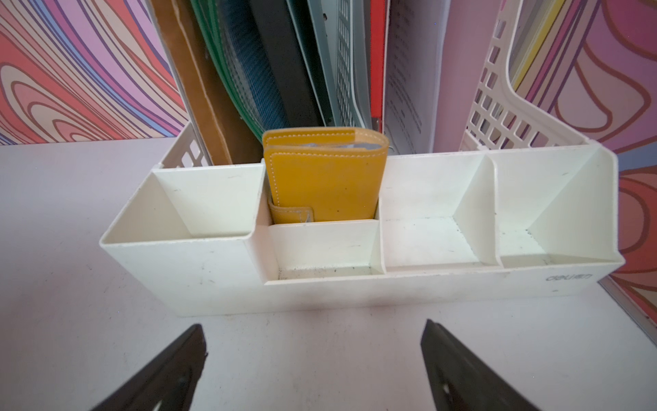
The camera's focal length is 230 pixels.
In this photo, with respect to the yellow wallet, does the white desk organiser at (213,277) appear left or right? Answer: Left
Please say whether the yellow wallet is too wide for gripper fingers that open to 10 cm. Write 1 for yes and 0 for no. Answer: 0
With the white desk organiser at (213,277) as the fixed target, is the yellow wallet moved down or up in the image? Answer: Down
